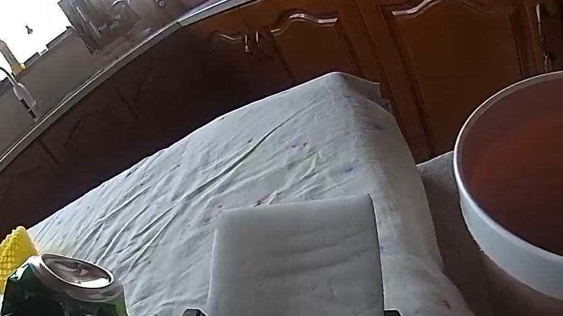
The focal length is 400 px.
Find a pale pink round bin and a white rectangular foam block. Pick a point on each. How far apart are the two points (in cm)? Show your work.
Pale pink round bin: at (560, 153), depth: about 27.8 cm
White rectangular foam block: at (296, 286), depth: about 11.9 cm
Difference in the image plane: about 24.3 cm
Depth difference = 27.8 - 11.9 = 15.9 cm
Total distance = sqrt(difference in the image plane^2 + depth difference^2) = sqrt(24.3^2 + 15.9^2) = 29.0 cm
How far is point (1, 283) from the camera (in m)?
0.43
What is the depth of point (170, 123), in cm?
150.4
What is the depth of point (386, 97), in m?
0.93
